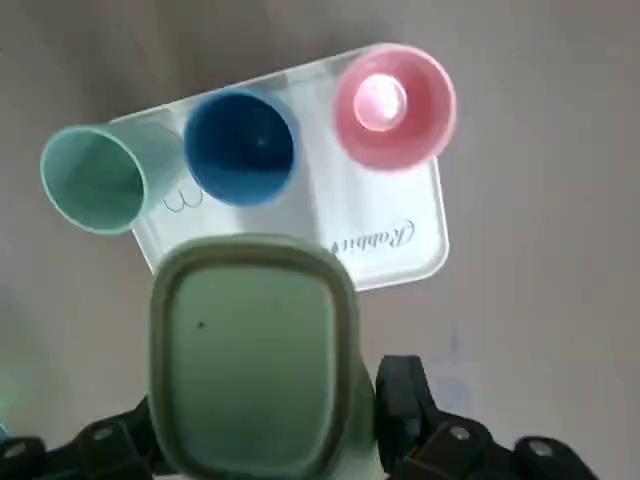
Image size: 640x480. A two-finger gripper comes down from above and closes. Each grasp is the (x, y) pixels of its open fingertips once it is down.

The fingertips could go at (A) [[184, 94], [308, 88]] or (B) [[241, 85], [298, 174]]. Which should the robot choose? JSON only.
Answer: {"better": "B", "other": "slips"}

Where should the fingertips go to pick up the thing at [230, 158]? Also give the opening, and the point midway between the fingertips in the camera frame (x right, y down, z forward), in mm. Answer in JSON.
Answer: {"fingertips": [[236, 86], [296, 176]], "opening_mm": 90, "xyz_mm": [-48, -96, 333]}

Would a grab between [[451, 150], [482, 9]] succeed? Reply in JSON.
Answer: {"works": false, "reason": "slips"}

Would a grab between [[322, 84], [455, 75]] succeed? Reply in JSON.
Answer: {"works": true}

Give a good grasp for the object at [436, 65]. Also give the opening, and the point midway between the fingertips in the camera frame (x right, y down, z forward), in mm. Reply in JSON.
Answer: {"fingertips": [[348, 161], [434, 53]], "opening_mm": 90, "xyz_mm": [46, -93, 267]}

